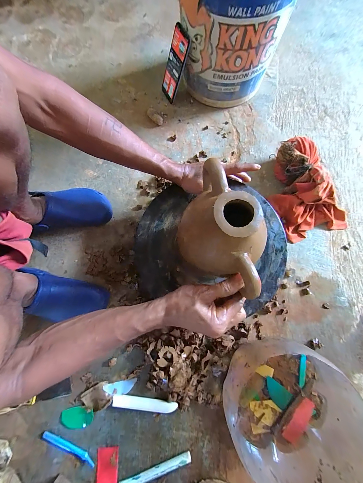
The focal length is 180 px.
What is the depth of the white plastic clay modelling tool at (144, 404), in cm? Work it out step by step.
Opposite edges: (112, 399), (177, 408)
Real size parallel to the image plane ~ 15.3 cm
Apparent size = sqrt((177 - 112)**2 + (408 - 399)**2) = 66 px
Distance = focal length * real size / apparent size = 180 * 15.3 / 66 = 41.7 cm
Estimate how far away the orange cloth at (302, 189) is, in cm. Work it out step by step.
Opposite edges: (291, 137), (334, 230)
Real size parallel to the image plane ~ 27.5 cm
Apparent size = sqrt((334 - 291)**2 + (230 - 137)**2) = 102 px
Distance = focal length * real size / apparent size = 180 * 27.5 / 102 = 48.5 cm
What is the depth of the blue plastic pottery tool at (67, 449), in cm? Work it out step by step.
Opposite edges: (42, 433), (94, 463)
Real size parallel to the image plane ~ 13.6 cm
Apparent size = sqrt((94 - 42)**2 + (463 - 433)**2) = 60 px
Distance = focal length * real size / apparent size = 180 * 13.6 / 60 = 40.8 cm
